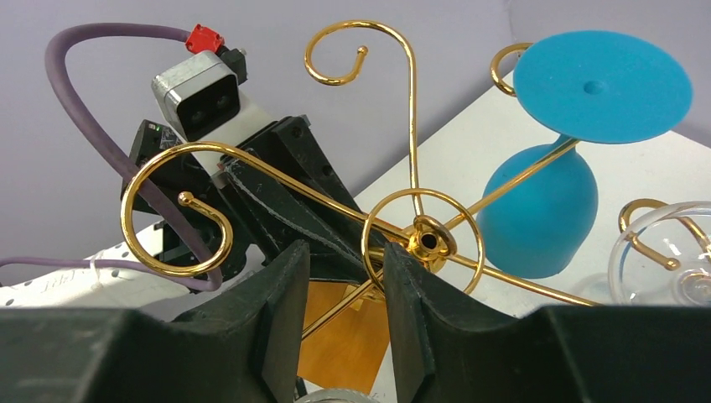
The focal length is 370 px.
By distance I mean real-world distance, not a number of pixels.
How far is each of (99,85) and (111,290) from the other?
0.318m

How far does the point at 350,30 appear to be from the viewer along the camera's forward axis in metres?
0.588

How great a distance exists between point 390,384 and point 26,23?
2.171ft

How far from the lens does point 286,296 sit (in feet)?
0.303

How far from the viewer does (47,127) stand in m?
0.498

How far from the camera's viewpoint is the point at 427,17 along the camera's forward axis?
0.625m

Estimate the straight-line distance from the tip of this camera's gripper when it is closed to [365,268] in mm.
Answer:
68

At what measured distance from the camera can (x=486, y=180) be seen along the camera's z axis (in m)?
0.649

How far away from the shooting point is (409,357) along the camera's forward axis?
83mm

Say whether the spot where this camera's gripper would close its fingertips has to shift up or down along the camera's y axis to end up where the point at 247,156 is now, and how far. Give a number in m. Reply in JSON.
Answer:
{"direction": "up", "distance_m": 0.045}

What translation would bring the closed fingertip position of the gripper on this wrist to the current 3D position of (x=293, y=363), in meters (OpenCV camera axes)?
(-0.014, 0.030, -0.043)

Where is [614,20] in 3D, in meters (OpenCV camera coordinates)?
(0.365, -0.251, 0.501)

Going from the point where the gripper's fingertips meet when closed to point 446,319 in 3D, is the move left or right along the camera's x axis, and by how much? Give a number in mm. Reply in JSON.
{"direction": "right", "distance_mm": 21}

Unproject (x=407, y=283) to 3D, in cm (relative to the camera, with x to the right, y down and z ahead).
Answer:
(1.4, 2.2, 9.6)

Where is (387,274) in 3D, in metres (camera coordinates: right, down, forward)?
(0.012, 0.026, 0.128)

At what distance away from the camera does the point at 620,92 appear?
16.0 cm

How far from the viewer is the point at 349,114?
0.684m

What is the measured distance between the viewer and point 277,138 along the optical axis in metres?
0.239

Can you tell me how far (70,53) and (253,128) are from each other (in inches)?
15.18

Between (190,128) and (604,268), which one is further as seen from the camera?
(604,268)

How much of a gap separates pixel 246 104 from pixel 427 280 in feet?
0.652

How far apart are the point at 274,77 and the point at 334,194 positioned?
41.1 cm

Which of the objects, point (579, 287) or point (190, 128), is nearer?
point (190, 128)

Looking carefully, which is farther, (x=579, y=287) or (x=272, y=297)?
(x=579, y=287)

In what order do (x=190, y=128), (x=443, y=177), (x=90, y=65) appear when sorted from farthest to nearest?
1. (x=443, y=177)
2. (x=90, y=65)
3. (x=190, y=128)

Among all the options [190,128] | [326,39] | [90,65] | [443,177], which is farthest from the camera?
[443,177]

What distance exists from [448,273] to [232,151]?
1.514 feet
